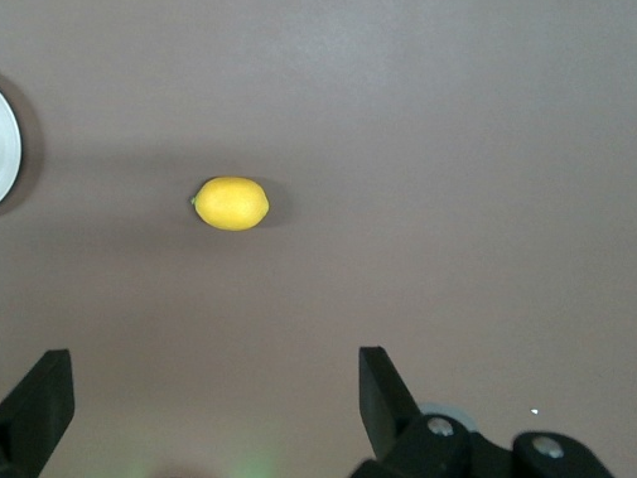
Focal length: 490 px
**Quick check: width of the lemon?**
6.1cm

